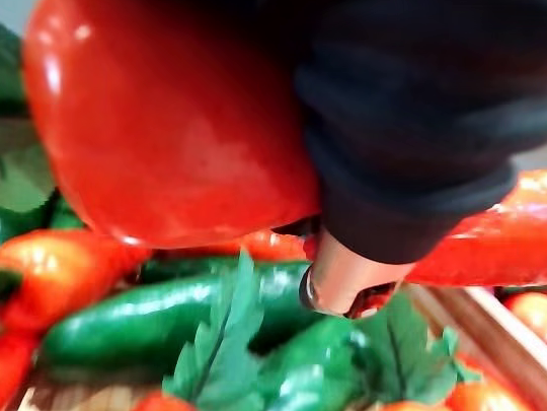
At which pixel can you see a red pepper, and how far away, in cm?
157,117, 6.0 centimetres
Find out if point 212,202 is farther than 20 centimetres from the camera
No
